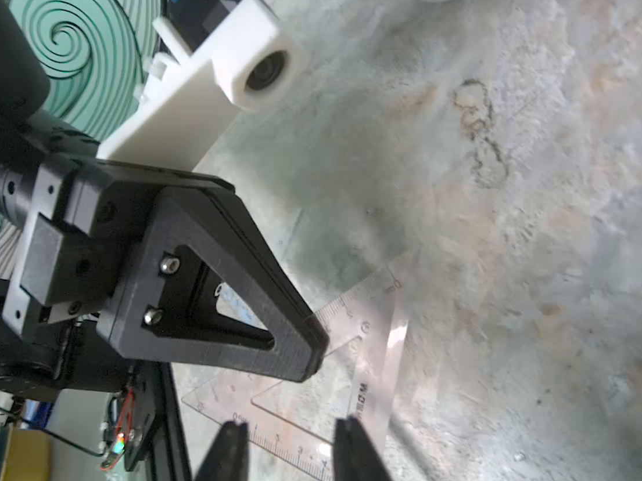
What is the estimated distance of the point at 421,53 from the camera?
0.647ft

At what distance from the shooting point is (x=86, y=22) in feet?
1.668

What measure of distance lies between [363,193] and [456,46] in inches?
2.99

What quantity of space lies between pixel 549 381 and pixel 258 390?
0.504ft

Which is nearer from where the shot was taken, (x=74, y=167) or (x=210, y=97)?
(x=74, y=167)

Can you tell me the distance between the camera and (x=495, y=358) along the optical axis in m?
0.141

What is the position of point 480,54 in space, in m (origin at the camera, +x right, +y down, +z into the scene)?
(0.068, -0.075, 0.172)

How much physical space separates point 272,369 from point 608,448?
98 mm

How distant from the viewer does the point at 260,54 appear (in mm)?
134

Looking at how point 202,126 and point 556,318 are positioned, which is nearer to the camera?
point 556,318

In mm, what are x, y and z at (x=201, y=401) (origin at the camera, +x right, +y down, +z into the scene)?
(-90, 111, 288)

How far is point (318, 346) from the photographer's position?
0.142 m

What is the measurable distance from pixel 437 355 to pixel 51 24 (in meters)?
0.623

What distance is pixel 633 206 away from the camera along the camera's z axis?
12.2 cm

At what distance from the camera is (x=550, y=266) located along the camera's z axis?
0.442ft

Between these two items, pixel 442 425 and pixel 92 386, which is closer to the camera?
pixel 442 425

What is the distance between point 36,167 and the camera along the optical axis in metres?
0.149

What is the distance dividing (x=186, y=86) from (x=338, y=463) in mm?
125

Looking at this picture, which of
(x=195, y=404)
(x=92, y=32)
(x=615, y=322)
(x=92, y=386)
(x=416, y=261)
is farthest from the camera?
(x=92, y=32)

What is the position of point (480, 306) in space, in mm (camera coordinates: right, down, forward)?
(56, 21, 148)

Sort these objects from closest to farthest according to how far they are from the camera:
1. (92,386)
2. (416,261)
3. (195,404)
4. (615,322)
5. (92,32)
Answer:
(615,322), (416,261), (195,404), (92,386), (92,32)

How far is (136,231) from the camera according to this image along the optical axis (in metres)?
0.141

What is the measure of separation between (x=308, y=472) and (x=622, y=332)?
137 millimetres
